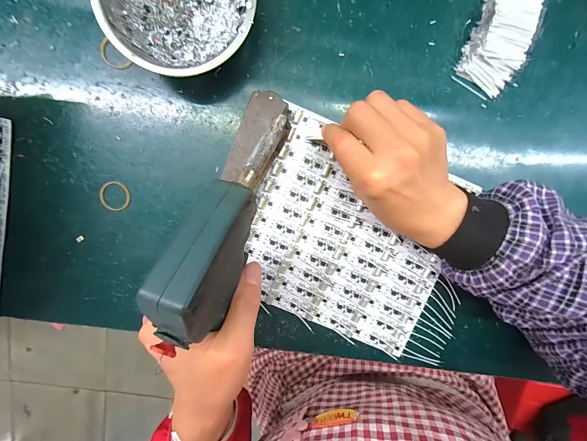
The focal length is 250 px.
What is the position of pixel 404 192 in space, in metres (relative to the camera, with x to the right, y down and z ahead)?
(0.078, -0.020, 0.177)

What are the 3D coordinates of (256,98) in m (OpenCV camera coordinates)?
(-0.034, -0.112, 0.230)

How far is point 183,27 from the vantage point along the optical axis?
22.4cm

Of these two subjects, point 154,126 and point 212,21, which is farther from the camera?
point 154,126

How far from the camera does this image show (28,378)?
1.103 m

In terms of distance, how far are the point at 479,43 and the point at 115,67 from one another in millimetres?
339

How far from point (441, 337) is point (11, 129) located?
18.99 inches

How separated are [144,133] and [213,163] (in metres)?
0.073

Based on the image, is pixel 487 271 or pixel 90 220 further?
pixel 90 220

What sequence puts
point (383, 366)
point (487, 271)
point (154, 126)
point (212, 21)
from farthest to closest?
point (383, 366) > point (154, 126) > point (212, 21) > point (487, 271)

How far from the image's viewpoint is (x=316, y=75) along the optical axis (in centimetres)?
24.1

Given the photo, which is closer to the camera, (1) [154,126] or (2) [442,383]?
(1) [154,126]

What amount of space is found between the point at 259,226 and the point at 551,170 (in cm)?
30.0

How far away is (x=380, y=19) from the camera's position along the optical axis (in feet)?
0.771

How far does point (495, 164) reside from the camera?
252mm

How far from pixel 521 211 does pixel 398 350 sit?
17.7 centimetres

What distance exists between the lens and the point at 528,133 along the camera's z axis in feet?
0.822

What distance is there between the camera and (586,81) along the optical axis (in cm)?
24.1

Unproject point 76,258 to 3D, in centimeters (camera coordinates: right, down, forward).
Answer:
(-22.7, 4.0, 26.3)

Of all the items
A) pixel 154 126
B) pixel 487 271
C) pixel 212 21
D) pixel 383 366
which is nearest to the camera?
pixel 487 271

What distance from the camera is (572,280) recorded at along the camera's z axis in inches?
7.54

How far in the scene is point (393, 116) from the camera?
0.178 metres

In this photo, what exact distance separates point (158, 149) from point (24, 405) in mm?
1601
